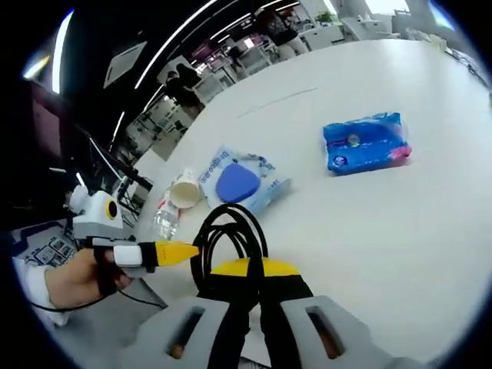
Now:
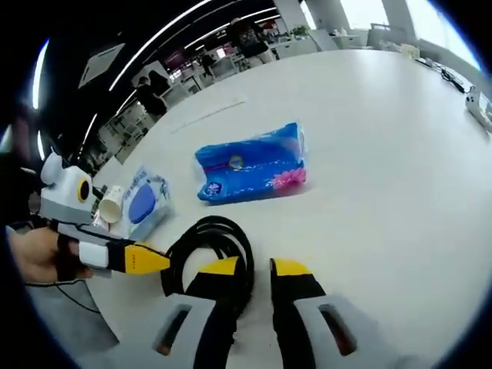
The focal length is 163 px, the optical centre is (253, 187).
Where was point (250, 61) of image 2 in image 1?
[281, 49]
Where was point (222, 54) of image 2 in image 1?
[250, 44]
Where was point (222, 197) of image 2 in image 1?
[351, 167]
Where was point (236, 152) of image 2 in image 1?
[353, 131]
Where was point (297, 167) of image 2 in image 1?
[402, 145]
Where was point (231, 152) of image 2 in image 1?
[349, 131]
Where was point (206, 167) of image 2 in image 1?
[329, 143]
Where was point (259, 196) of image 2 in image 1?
[380, 166]
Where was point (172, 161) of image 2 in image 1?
[259, 140]
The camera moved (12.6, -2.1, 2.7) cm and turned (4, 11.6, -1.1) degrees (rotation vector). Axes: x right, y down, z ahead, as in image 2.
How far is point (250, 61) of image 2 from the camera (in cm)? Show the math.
In image 1: (281, 49)
Lens distortion: too large to triangulate
Depth by eye ≈ 197.5 cm
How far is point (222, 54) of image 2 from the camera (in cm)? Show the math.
In image 1: (250, 44)
Lens distortion: too large to triangulate
Depth by eye ≈ 236.8 cm
